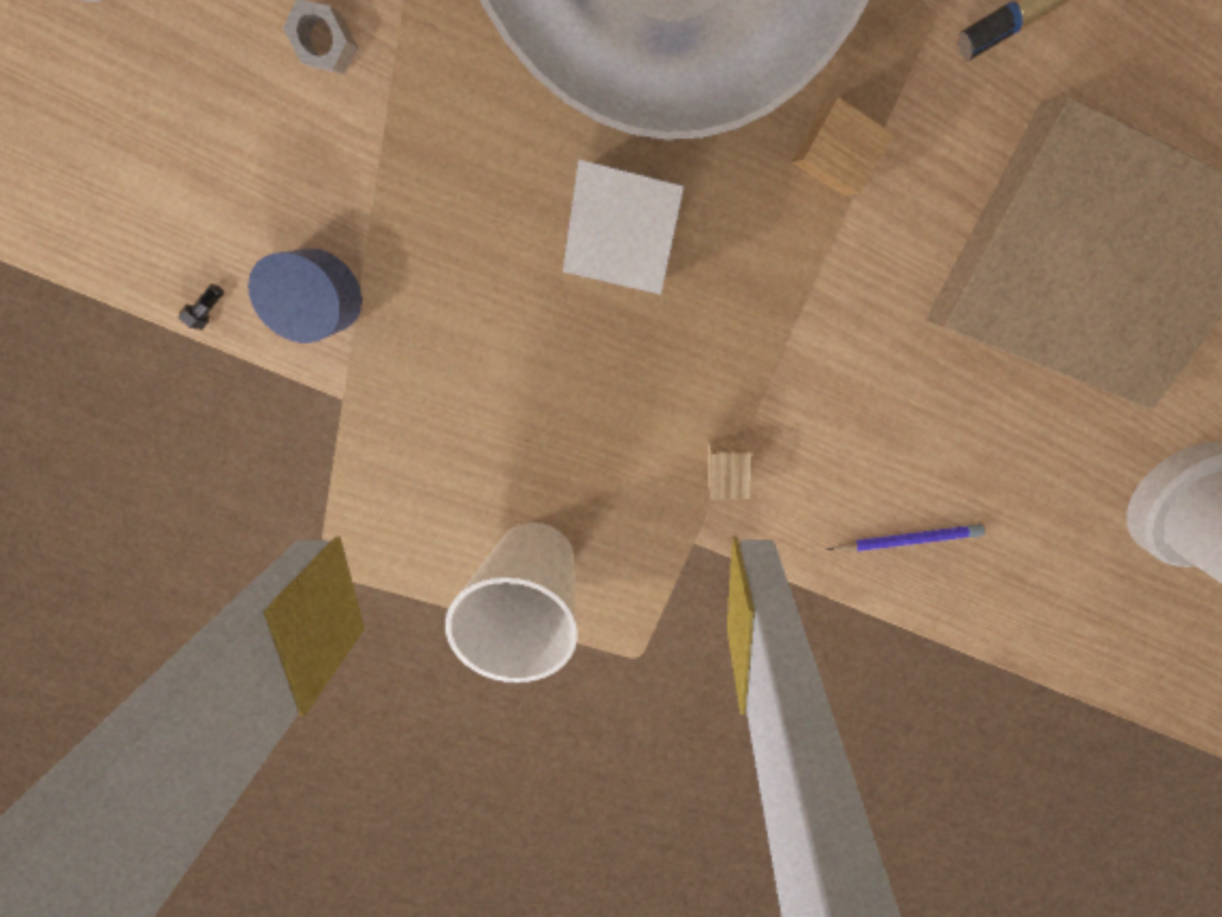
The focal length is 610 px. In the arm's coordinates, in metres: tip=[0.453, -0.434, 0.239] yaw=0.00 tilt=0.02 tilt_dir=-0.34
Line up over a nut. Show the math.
Nut: pixel (301, 37)
Going straight down, the gripper lands at: (618, 308)
Offset right in the image ≈ -0.150 m
Offset up in the image ≈ 0.131 m
Image right, in the arm's axes = (cos(yaw), sin(yaw)) = (cos(0.00), sin(0.00)) = (1.000, 0.000)
Image up, in the arm's axes = (-sin(yaw), cos(yaw)) = (0.000, 1.000)
Move = offset right * image right + offset up * image up = -0.150 * (1.000, 0.000) + 0.131 * (0.000, 1.000) = (-0.150, 0.131) m
Goal = tip + move = (0.453, -0.434) + (-0.150, 0.131) = (0.303, -0.303) m
Length of the move = sqrt((-0.150)^2 + 0.131^2) = 0.199 m
Lined up already (within 0.02 m)? 0.199 >= 0.02, so no
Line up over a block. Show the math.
Block: pixel (621, 227)
Going straight down, the gripper lands at: (618, 308)
Offset right in the image ≈ 0.006 m
Offset up in the image ≈ 0.047 m
Image right, in the arm's axes = (cos(yaw), sin(yaw)) = (cos(0.00), sin(0.00)) = (1.000, 0.000)
Image up, in the arm's axes = (-sin(yaw), cos(yaw)) = (0.000, 1.000)
Move = offset right * image right + offset up * image up = 0.006 * (1.000, 0.000) + 0.047 * (0.000, 1.000) = (0.006, 0.047) m
Goal = tip + move = (0.453, -0.434) + (0.006, 0.047) = (0.459, -0.387) m
Length of the move = sqrt(0.006^2 + 0.047^2) = 0.047 m
Lined up already (within 0.02 m)? 0.047 >= 0.02, so no
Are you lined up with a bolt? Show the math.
Bolt: pixel (201, 308)
Going straight down, the gripper lands at: (618, 308)
Offset right in the image ≈ -0.240 m
Offset up in the image ≈ 0.003 m
Image right, in the arm's axes = (cos(yaw), sin(yaw)) = (cos(0.00), sin(0.00)) = (1.000, 0.000)
Image up, in the arm's axes = (-sin(yaw), cos(yaw)) = (0.000, 1.000)
Move = offset right * image right + offset up * image up = -0.240 * (1.000, 0.000) + 0.003 * (0.000, 1.000) = (-0.240, 0.003) m
Goal = tip + move = (0.453, -0.434) + (-0.240, 0.003) = (0.213, -0.431) m
Length of the move = sqrt((-0.240)^2 + 0.003^2) = 0.240 m
Lined up (within 0.02 m)? 0.240 >= 0.02, so no
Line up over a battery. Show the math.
Battery: pixel (1009, 20)
Going straight down, the gripper lands at: (618, 308)
Offset right in the image ≈ 0.198 m
Offset up in the image ≈ 0.139 m
Image right, in the arm's axes = (cos(yaw), sin(yaw)) = (cos(0.00), sin(0.00)) = (1.000, 0.000)
Image up, in the arm's axes = (-sin(yaw), cos(yaw)) = (0.000, 1.000)
Move = offset right * image right + offset up * image up = 0.198 * (1.000, 0.000) + 0.139 * (0.000, 1.000) = (0.198, 0.139) m
Goal = tip + move = (0.453, -0.434) + (0.198, 0.139) = (0.651, -0.295) m
Length of the move = sqrt(0.198^2 + 0.139^2) = 0.242 m
Lined up already (within 0.02 m)? 0.242 >= 0.02, so no
